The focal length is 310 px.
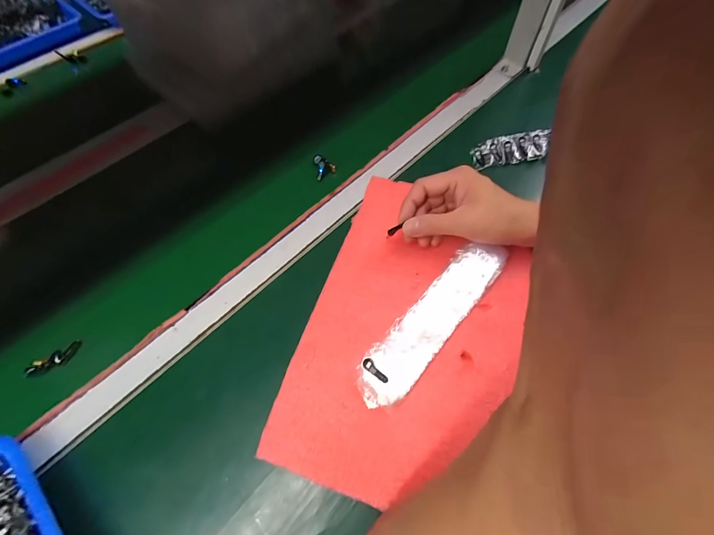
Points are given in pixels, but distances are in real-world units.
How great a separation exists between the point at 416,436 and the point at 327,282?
0.181 meters

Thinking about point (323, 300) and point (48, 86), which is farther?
point (48, 86)

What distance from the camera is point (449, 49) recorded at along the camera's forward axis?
118.5 centimetres

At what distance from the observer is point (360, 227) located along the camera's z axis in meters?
0.393

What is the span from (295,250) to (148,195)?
2.117 feet

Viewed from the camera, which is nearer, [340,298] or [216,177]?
[340,298]

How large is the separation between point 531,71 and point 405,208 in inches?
16.86

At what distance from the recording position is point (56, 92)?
0.643 m

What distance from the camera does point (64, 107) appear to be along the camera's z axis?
2.176 feet

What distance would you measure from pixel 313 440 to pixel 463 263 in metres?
0.232

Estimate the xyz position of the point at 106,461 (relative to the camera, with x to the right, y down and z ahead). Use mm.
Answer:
(-234, 181, 292)

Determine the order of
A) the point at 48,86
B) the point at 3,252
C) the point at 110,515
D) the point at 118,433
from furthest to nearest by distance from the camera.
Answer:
the point at 3,252 → the point at 48,86 → the point at 118,433 → the point at 110,515

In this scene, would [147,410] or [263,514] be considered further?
[147,410]

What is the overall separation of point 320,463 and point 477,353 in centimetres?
18.2

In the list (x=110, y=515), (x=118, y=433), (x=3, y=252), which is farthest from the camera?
(x=3, y=252)

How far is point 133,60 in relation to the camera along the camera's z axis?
1.778 feet

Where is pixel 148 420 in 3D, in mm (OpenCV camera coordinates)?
(-207, 152, 311)

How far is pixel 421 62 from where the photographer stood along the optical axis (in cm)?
130.4

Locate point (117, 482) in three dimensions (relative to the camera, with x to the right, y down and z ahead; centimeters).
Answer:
(-21.6, 19.4, 28.3)

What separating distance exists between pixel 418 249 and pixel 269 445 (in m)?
0.254

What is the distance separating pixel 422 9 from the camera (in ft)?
3.166

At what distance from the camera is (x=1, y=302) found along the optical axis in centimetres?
76.3

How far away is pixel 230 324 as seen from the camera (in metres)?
0.350
